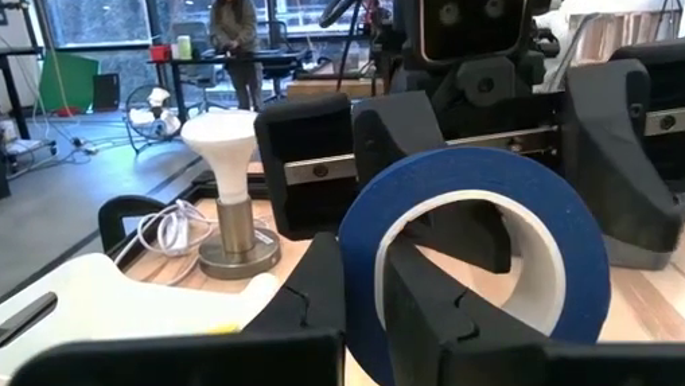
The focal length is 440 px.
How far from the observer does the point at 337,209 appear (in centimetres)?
19.7

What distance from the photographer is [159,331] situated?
38.6cm

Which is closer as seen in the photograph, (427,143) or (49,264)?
(427,143)

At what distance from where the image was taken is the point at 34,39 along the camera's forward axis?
3741 mm

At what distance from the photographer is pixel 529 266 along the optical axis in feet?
0.366

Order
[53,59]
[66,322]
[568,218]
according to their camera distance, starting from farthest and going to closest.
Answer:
[53,59] > [66,322] > [568,218]

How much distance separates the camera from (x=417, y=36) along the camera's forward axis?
0.597 ft

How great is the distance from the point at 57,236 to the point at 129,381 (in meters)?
2.902

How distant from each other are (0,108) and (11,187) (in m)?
0.881

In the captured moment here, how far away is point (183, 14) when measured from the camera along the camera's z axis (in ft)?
14.848

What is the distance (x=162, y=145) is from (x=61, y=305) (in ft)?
13.191

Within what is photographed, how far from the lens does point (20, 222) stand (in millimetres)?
2637

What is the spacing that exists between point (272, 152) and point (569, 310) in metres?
0.121

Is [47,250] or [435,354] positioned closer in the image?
[435,354]

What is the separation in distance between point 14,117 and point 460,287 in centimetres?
453.2

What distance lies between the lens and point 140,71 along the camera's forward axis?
469.9 centimetres

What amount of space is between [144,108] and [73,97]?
50.24 inches

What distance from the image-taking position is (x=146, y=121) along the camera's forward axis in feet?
12.855

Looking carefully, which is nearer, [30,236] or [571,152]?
[571,152]

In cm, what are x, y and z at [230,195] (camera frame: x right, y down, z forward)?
(-12.6, 0.3, 48.8)

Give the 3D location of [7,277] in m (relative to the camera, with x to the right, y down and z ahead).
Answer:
(-1.608, 0.407, 2.045)

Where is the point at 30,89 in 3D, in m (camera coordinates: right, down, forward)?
(-3.097, -1.028, 4.174)

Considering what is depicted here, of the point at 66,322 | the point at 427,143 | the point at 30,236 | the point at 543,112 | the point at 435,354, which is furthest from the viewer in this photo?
the point at 30,236
